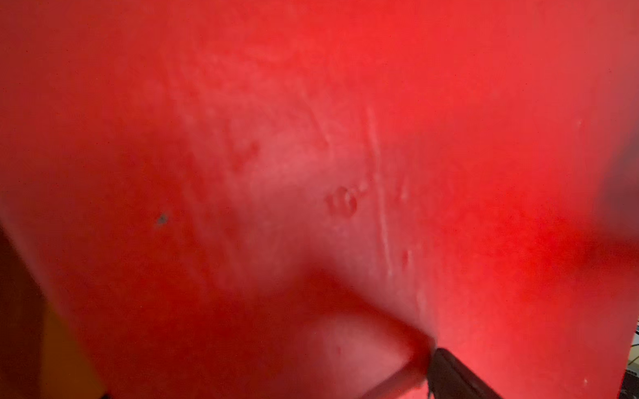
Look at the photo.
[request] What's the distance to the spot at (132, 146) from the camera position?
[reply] That's 1.9 in.
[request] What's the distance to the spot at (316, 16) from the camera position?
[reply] That's 2.1 in.
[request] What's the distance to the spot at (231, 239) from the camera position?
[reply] That's 2.3 in.
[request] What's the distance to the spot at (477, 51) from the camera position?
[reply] That's 2.9 in.
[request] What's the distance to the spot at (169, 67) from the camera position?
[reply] That's 1.8 in.
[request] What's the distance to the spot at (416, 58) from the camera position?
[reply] That's 2.5 in.
